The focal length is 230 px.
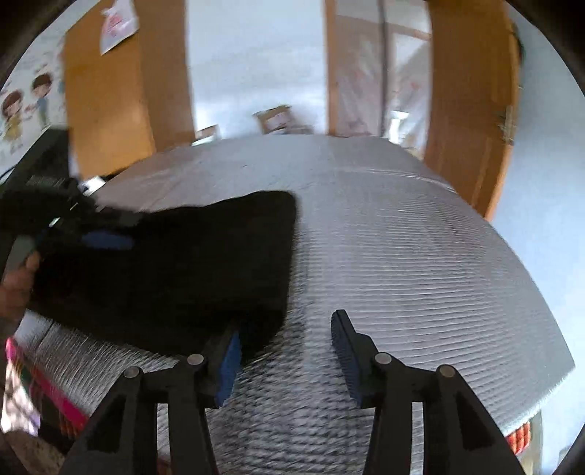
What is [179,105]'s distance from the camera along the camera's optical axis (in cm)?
108.8

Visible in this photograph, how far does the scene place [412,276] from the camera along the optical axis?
0.490 ft

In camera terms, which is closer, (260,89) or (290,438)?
(290,438)

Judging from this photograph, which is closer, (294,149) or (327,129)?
(294,149)

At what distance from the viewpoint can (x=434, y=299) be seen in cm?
13.1

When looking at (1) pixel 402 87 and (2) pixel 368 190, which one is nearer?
(2) pixel 368 190

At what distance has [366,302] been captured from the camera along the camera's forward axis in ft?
0.445

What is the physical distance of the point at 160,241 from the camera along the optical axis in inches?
6.65

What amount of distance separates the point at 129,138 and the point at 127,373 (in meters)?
1.369

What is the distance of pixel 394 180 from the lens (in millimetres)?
296

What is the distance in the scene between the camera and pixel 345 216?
218 millimetres

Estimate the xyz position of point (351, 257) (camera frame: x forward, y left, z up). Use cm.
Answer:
(17.0, -4.7, -0.1)

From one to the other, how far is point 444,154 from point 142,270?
1.658 m

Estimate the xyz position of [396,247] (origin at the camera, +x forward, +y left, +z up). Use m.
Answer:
(0.177, -0.090, 0.007)

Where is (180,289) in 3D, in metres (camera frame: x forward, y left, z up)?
(0.126, 0.068, -0.021)

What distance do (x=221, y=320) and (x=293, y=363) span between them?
0.145 ft

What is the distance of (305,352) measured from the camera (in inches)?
4.41

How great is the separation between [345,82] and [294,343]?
1799mm

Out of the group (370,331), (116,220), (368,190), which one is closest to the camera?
(370,331)

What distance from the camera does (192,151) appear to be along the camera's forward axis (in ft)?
1.800

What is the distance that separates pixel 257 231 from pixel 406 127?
1.907m

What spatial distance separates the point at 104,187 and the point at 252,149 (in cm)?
43.0

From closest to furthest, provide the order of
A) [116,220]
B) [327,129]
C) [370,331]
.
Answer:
[370,331] → [116,220] → [327,129]
